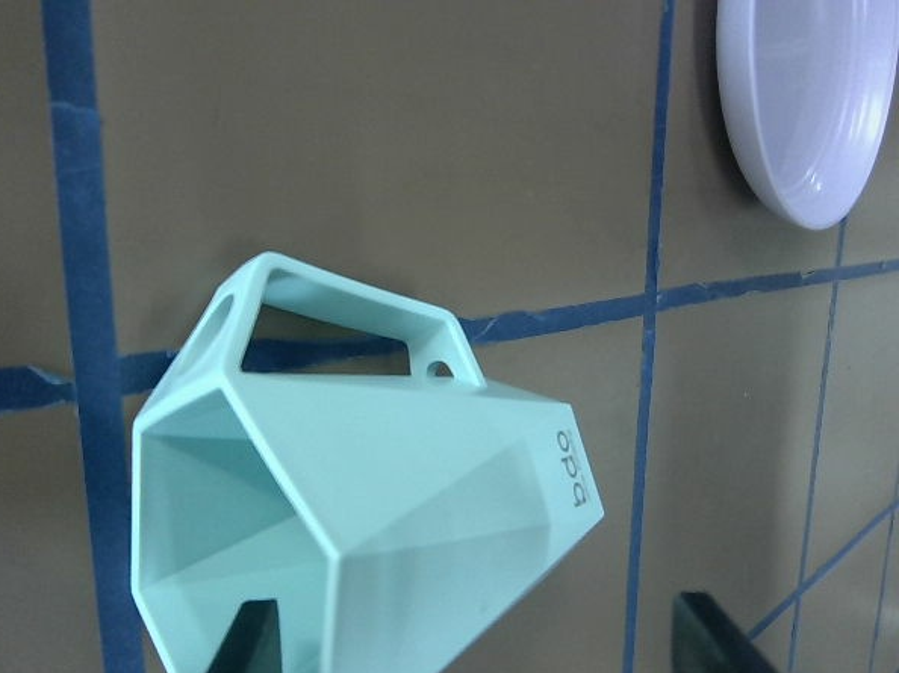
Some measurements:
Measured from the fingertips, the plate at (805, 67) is 378 mm away.
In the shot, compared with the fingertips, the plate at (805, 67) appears higher.
